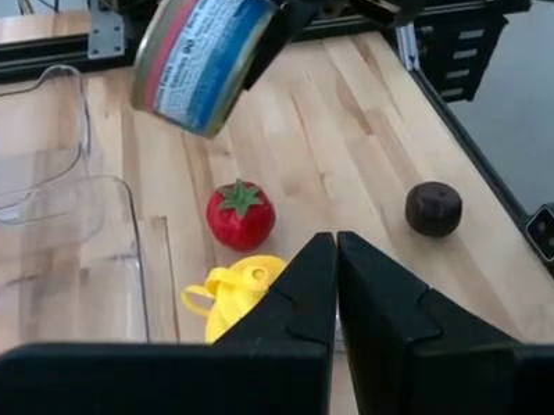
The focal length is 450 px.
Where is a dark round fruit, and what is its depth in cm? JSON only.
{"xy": [432, 199], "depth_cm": 44.5}
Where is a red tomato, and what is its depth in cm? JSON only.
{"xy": [240, 214], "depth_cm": 41.4}
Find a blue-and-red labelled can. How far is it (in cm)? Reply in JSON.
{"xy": [213, 14], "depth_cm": 20.3}
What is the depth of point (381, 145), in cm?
55.8
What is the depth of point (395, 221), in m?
0.484
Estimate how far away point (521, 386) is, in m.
0.037
